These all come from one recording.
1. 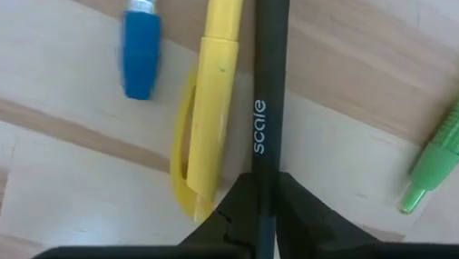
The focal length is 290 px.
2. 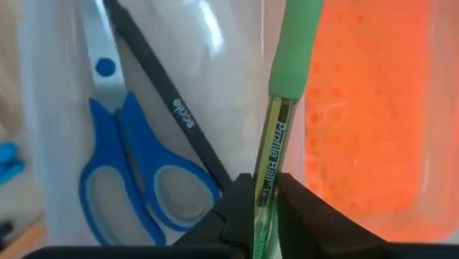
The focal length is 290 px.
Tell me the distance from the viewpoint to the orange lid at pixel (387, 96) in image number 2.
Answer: The camera sees the orange lid at pixel (387, 96) in image number 2 at a depth of 21.6 cm.
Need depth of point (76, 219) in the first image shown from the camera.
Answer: From where the picture was taken, point (76, 219) in the first image shown is about 10.6 cm away.
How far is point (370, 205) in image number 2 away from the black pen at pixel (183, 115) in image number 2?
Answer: As the crow flies, point (370, 205) in image number 2 to the black pen at pixel (183, 115) in image number 2 is 15.9 cm.
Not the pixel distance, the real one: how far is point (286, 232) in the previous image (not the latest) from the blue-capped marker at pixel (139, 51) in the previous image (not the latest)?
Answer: The straight-line distance between point (286, 232) in the previous image (not the latest) and the blue-capped marker at pixel (139, 51) in the previous image (not the latest) is 6.3 cm.
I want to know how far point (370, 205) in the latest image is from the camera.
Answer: The camera sees point (370, 205) in the latest image at a depth of 22.4 cm.
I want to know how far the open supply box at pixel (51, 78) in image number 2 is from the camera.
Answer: The range from the camera to the open supply box at pixel (51, 78) in image number 2 is 16.1 cm.
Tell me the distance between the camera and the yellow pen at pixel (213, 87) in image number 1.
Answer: The depth at the yellow pen at pixel (213, 87) in image number 1 is 8.7 cm.
